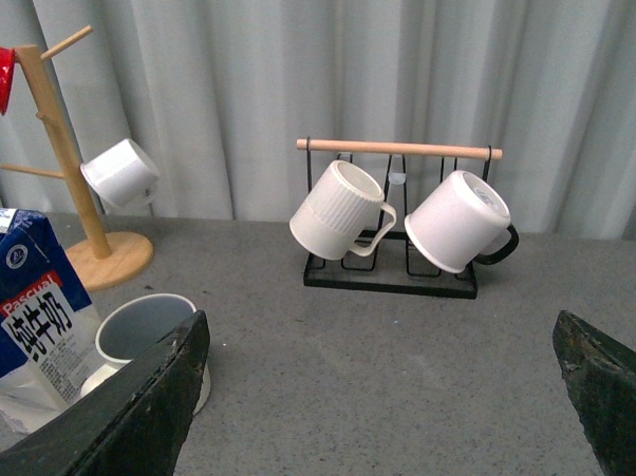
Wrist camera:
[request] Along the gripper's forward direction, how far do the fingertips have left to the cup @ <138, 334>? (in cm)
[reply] 20.9cm
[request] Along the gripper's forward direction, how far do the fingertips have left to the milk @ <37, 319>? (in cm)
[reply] 15.4cm
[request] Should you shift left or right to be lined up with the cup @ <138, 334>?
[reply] Left
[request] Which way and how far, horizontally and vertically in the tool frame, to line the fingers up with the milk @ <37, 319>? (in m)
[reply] 0.229m left and 0.141m down
